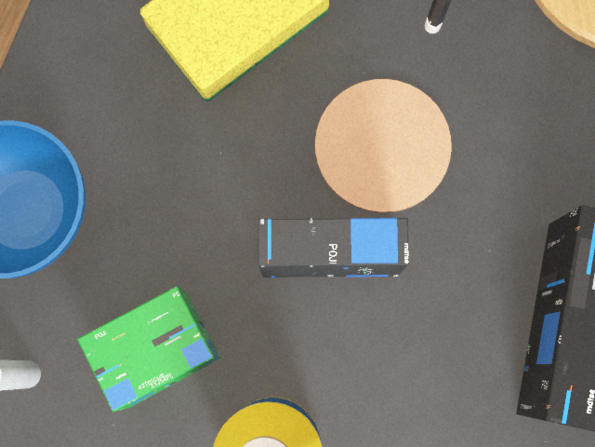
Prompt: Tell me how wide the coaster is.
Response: 0.091 m

